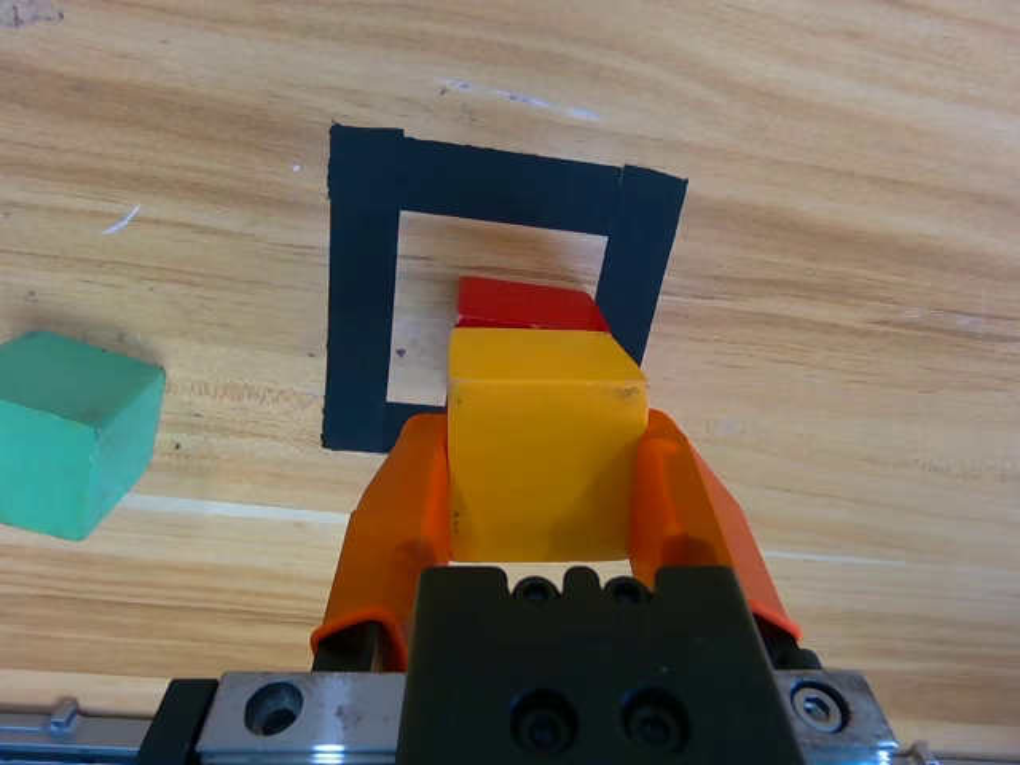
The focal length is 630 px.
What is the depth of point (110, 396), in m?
0.176
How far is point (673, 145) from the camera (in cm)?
17.8
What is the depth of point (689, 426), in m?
0.218
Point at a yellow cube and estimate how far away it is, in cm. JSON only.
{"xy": [547, 407], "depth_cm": 12.2}
